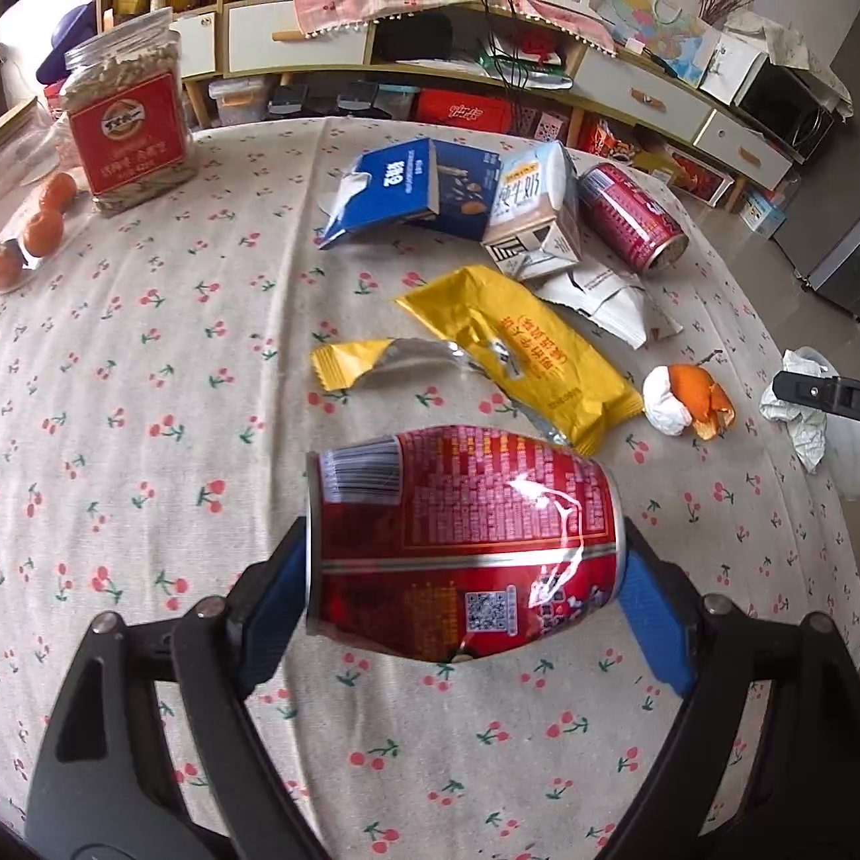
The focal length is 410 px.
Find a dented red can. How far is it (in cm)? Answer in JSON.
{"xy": [466, 542], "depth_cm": 9.0}
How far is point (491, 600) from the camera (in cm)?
8.6
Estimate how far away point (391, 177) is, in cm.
19.8
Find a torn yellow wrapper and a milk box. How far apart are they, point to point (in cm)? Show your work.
Torn yellow wrapper: at (532, 357), depth ≈ 19.9 cm
Milk box: at (535, 198), depth ≈ 20.2 cm
Gap in the image plane ≈ 9.3 cm
Depth gap = 20.2 - 19.9 = 0.3 cm
Total distance = √(gap in the image plane² + depth gap²) = √(9.3² + 0.3²) = 9.3 cm
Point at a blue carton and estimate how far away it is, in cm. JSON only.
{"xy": [406, 192], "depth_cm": 18.8}
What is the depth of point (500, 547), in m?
0.09
